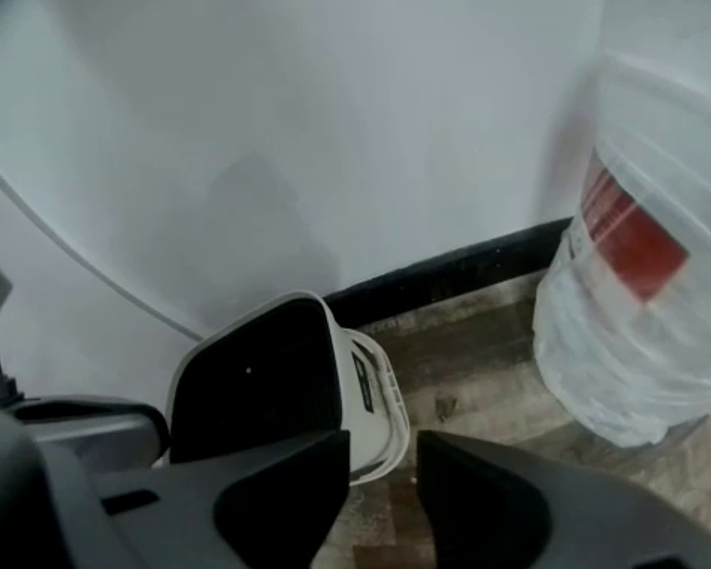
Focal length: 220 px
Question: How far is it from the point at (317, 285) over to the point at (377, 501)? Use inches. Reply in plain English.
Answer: The distance separating the point at (317, 285) and the point at (377, 501) is roughly 13.1in.

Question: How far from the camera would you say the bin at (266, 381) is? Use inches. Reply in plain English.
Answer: The z-distance from the camera to the bin at (266, 381) is 11.3in.

